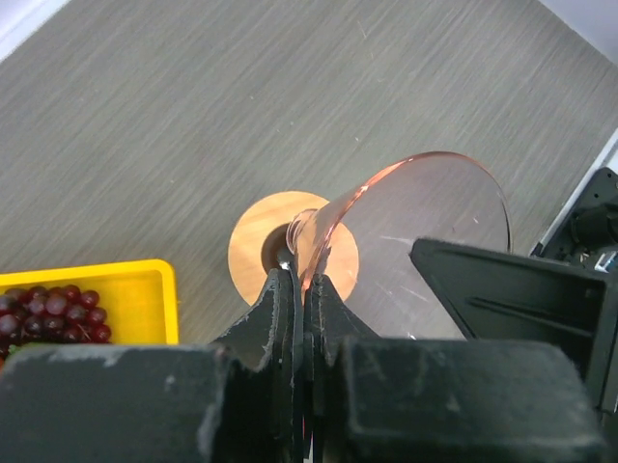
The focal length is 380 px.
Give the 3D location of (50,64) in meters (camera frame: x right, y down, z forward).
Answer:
(-0.337, -0.220, 0.487)

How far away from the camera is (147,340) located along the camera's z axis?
44.6 cm

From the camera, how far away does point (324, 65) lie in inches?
20.84

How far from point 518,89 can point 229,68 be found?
0.42 meters

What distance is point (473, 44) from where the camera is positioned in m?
0.56

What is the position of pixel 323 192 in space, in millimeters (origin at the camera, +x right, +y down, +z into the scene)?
(17, -55, 505)

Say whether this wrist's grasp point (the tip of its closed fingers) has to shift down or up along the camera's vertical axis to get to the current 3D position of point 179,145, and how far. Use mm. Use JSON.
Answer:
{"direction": "up", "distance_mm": 133}

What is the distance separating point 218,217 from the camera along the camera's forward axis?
48.5cm

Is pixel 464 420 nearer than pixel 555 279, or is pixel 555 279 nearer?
pixel 464 420

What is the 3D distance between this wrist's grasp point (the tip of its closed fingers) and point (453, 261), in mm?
74

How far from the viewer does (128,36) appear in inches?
19.80

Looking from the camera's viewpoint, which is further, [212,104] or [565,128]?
[565,128]

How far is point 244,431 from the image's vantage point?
0.05 meters

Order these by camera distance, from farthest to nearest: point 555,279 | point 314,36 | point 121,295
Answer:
point 314,36 > point 121,295 > point 555,279

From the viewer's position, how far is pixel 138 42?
0.50 metres

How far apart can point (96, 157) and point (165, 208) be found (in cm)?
11.0

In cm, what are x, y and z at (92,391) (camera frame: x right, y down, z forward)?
(-1.8, 1.3, 3.1)

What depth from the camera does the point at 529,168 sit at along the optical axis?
54.6 centimetres

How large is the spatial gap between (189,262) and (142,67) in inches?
10.61

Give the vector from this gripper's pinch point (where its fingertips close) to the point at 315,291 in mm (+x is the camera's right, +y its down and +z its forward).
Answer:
(5, -1, -35)

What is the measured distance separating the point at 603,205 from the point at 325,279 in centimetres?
51.9

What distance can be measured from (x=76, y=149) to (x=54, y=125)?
0.04 metres

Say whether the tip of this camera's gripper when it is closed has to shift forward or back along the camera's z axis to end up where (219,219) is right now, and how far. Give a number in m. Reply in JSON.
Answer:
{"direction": "forward", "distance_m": 0.336}

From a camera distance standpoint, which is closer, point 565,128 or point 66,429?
point 66,429

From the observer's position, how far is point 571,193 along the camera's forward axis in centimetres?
55.0

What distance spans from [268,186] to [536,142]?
398 mm

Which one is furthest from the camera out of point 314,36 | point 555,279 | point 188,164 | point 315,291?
point 314,36
